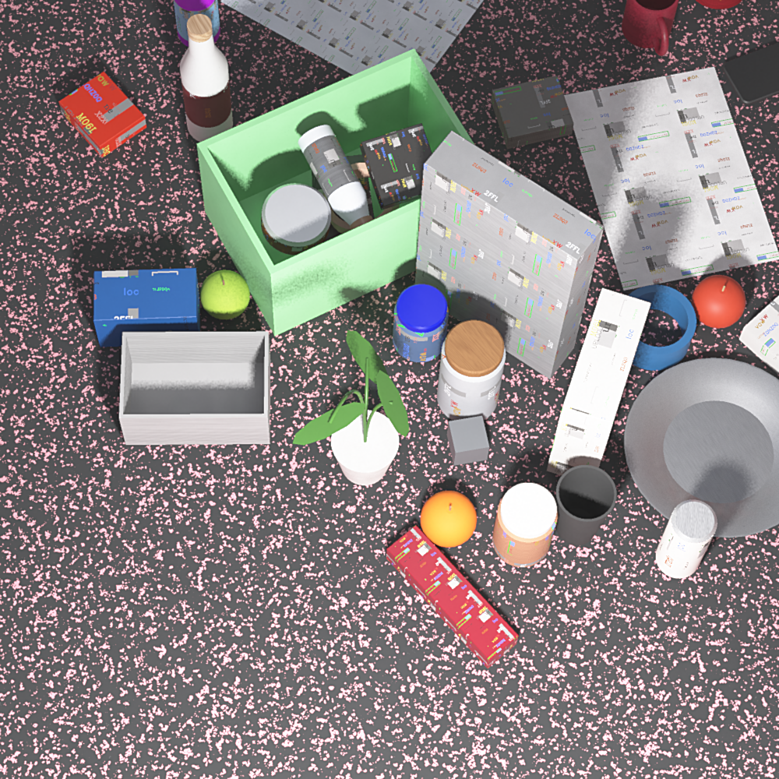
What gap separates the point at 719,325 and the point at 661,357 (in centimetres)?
9.0

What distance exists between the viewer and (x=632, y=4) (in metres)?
2.705

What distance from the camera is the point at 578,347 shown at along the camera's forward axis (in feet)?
8.489

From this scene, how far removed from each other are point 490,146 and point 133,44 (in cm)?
49.9

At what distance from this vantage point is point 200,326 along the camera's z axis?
2587 mm

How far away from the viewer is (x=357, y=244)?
97.55 inches

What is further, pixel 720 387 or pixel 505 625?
pixel 720 387

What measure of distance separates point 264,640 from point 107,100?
0.755m

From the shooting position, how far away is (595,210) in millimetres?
2668

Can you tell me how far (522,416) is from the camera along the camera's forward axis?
254.8cm

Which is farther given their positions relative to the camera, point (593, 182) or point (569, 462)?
point (593, 182)

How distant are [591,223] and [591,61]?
53.5cm

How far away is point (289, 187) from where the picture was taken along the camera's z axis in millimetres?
2517

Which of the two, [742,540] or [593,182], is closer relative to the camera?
[742,540]

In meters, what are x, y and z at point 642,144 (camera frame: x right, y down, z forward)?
(0.333, -0.323, 2.709)

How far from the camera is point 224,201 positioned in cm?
249.5

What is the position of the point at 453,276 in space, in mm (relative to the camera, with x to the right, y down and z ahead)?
(78, -137, 2507)

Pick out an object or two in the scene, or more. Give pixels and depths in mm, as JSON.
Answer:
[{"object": "box", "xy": [452, 597], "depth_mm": 2413}, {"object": "jar", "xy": [470, 370], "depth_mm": 2404}]
